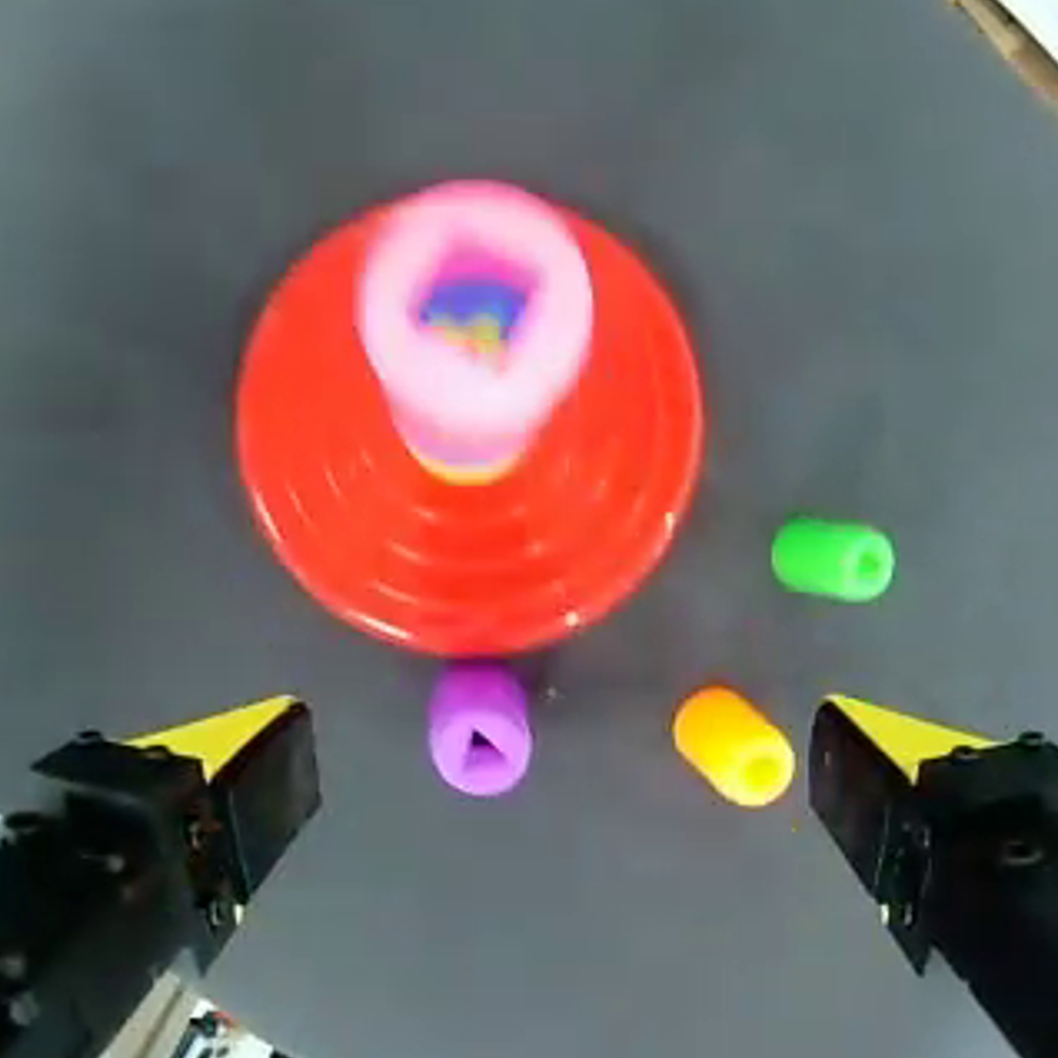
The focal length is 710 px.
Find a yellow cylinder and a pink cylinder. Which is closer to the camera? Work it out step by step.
Yellow cylinder: pixel (733, 743), depth ≈ 22.5 cm
Pink cylinder: pixel (480, 377), depth ≈ 10.0 cm
Depths: 10.0 < 22.5
Closer: pink cylinder
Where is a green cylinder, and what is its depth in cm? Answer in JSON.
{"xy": [820, 560], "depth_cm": 24.3}
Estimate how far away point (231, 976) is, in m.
0.230
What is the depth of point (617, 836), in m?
0.263
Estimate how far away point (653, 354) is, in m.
0.251
